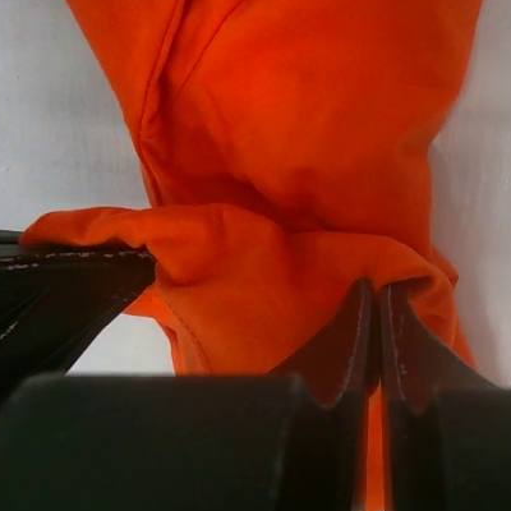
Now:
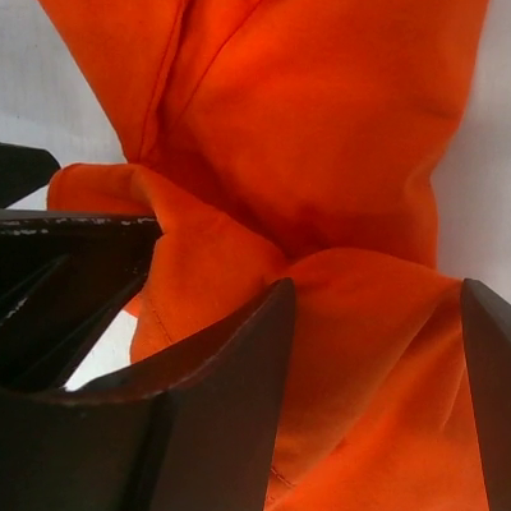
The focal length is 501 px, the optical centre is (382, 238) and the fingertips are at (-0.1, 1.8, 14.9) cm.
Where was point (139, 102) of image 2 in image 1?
[142, 70]
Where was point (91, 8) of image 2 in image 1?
out of view
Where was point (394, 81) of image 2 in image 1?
[393, 46]
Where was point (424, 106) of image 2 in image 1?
[422, 74]
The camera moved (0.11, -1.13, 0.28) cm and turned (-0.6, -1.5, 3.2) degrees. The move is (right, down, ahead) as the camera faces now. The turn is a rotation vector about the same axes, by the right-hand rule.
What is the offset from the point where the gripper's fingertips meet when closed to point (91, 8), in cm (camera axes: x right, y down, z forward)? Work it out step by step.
Same point in image 1: out of view, so can't triangulate
Estimated depth ≈ 17.7 cm
Right of the camera ≈ -10.5 cm
Down from the camera ≈ -8.3 cm
From the fingertips = (right, down, depth) − fingertips = (-10.5, -8.3, 17.7) − (-0.1, 1.8, 14.9) = (-10.4, -10.1, 2.8) cm
Would the fingertips close on that exact spot? no
